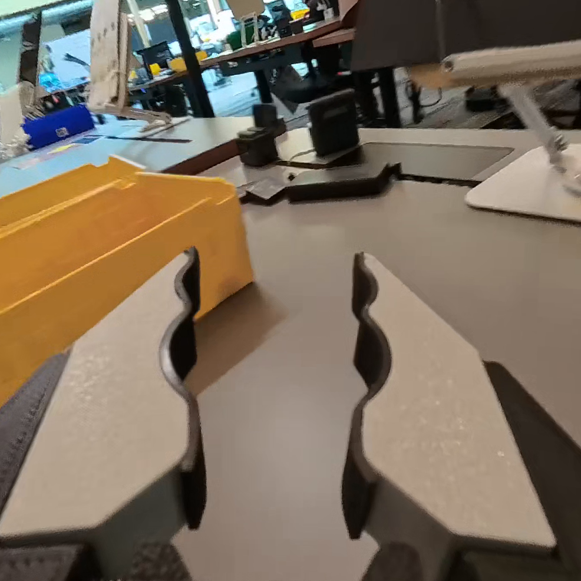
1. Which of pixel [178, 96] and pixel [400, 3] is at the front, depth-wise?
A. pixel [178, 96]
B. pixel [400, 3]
B
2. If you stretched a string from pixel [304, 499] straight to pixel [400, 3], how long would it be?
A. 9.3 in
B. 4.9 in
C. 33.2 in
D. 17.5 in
D
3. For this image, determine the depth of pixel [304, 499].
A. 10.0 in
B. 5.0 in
A
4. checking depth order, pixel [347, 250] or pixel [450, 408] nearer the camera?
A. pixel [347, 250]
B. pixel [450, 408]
B
